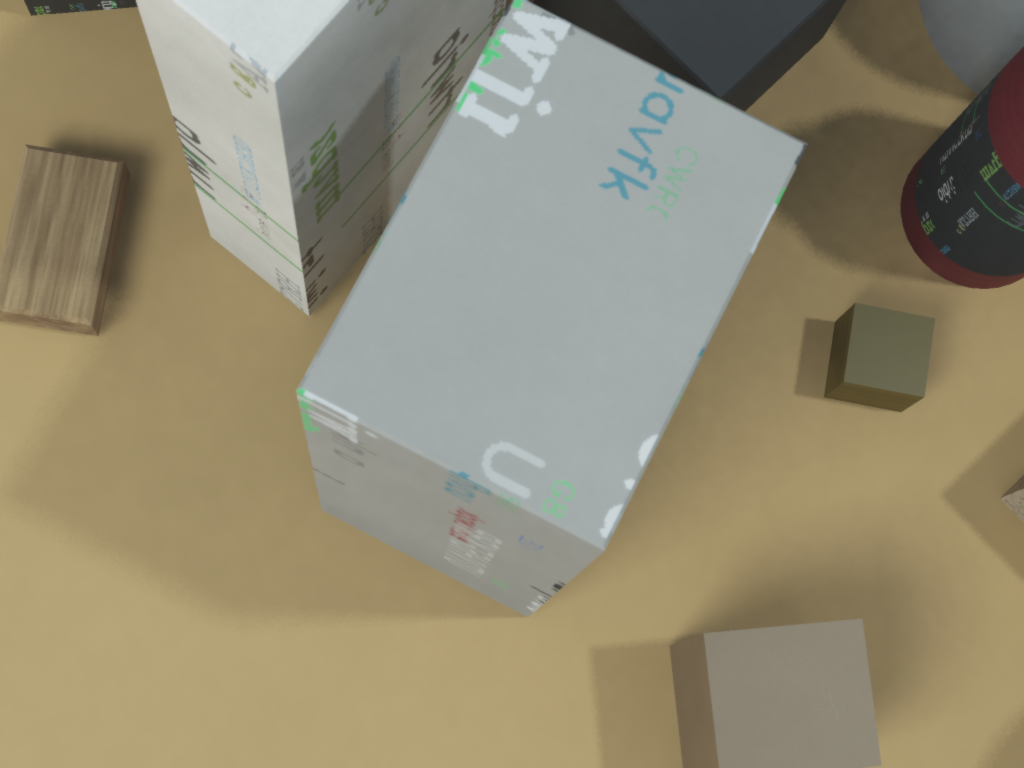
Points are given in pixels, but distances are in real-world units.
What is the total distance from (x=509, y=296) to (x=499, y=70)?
0.149ft

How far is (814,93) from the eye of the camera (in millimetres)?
549

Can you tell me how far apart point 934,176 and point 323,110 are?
7.98 inches

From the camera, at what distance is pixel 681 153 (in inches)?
14.04

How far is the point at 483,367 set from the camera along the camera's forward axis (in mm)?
345

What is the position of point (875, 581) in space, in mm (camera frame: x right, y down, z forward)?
(104, 56, 521)

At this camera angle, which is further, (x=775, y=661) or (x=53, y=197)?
(x=53, y=197)

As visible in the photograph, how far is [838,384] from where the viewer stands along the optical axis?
0.514 meters

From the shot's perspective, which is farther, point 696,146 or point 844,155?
point 844,155

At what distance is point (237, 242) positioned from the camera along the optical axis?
0.504 metres

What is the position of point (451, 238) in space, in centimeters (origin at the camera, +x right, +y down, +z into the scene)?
(-1.2, -2.8, 35.0)

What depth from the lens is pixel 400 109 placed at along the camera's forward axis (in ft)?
1.450

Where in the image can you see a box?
(537, 308)

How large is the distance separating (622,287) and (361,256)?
0.189m

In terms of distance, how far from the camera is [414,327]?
34.6 cm

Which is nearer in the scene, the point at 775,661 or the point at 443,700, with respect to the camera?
the point at 775,661

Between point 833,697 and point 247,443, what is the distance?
0.580 feet

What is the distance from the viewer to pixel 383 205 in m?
0.504
